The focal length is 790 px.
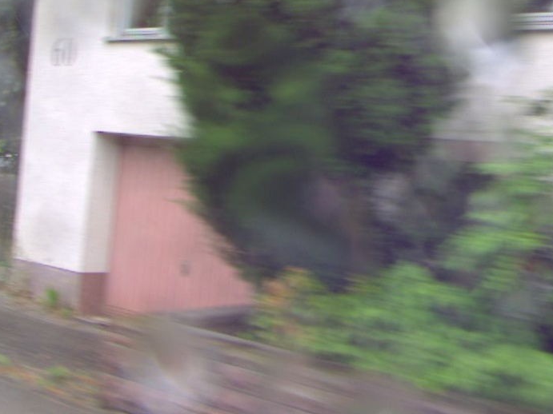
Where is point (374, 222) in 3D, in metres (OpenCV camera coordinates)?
(0.66, 0.10, 5.22)

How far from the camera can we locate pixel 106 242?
914 centimetres

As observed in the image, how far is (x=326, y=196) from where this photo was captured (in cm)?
477

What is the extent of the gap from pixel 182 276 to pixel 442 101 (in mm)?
4411

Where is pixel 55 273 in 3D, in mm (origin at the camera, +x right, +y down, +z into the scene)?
(-2367, 711, 9269)

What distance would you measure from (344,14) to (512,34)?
1.65 m

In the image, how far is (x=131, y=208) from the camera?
8950 millimetres

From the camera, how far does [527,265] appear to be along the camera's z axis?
4036 mm

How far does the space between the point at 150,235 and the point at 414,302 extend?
16.5 ft

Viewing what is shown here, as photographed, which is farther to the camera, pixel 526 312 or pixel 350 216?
pixel 350 216

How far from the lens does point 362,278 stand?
500 centimetres

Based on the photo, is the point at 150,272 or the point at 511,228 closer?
the point at 511,228

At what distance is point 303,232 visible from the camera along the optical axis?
5.06m

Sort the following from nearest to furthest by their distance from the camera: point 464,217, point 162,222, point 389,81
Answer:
1. point 389,81
2. point 464,217
3. point 162,222

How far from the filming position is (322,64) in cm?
443

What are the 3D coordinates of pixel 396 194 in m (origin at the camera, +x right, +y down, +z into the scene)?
(0.98, -0.10, 6.36)

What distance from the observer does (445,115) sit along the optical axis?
470 centimetres

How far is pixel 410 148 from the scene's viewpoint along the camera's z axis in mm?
4654

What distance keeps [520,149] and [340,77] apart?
1.19m

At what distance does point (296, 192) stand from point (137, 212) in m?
4.43

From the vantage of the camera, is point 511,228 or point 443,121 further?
point 443,121

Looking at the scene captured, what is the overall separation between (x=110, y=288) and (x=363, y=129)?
5283mm

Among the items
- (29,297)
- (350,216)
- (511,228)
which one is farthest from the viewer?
(29,297)
